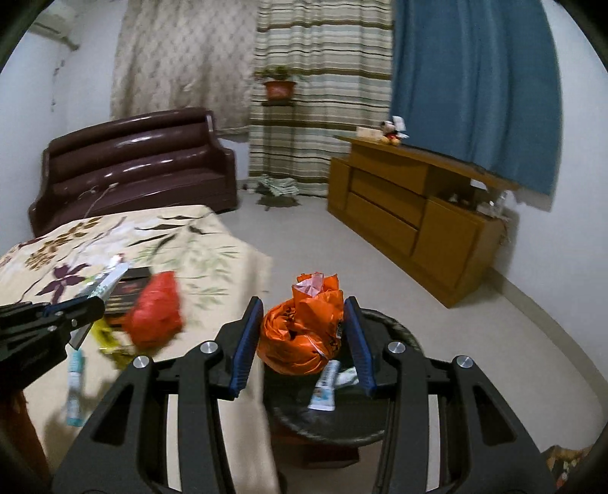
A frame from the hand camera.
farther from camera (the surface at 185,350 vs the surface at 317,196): the surface at 317,196
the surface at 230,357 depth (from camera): 71 millimetres
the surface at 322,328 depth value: 109 millimetres
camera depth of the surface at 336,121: 1961 millimetres
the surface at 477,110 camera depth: 1039 millimetres
